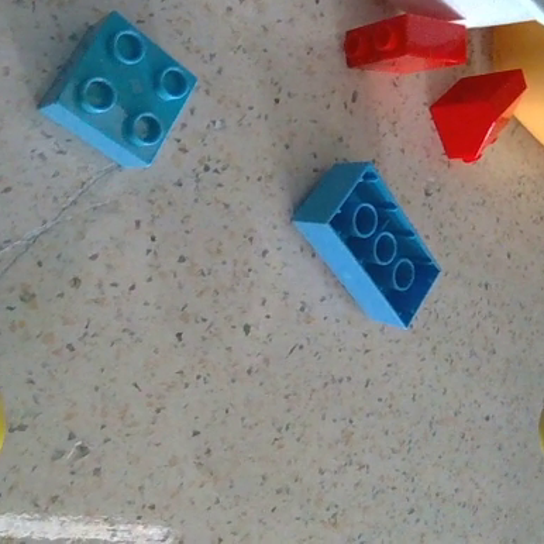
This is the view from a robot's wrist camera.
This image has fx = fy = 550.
Distance from the fingertips to the blue brick near x=351, y=219: 12 centimeters.
